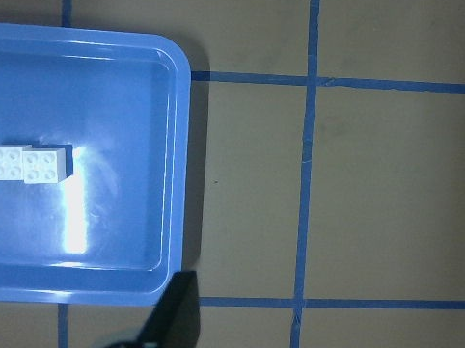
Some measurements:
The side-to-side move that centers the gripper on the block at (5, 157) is 29.4 cm to the left.
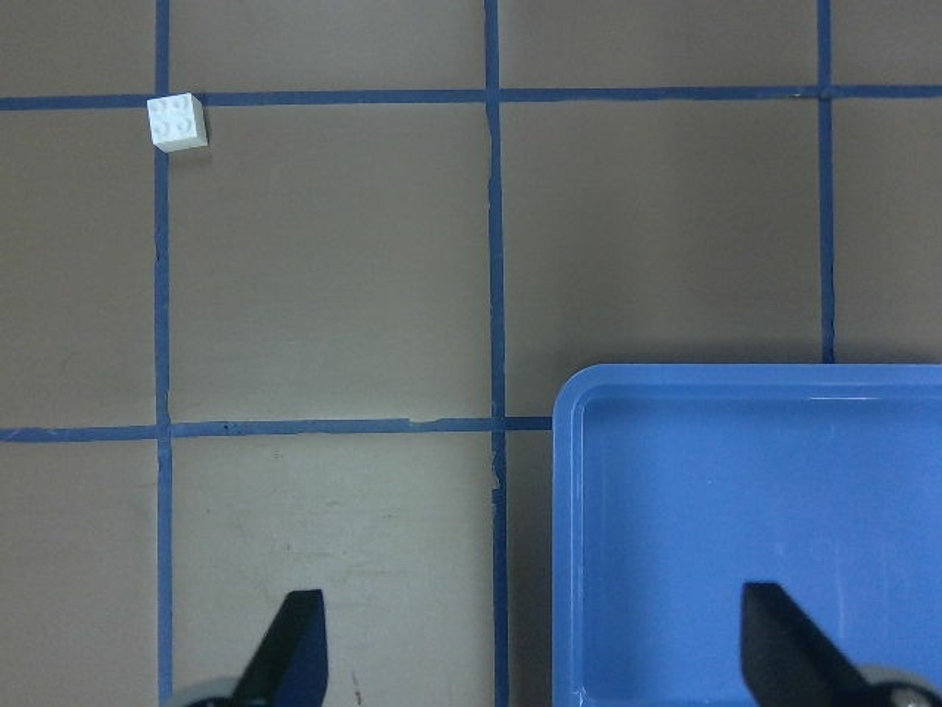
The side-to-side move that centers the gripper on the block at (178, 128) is 21.9 cm to the left.
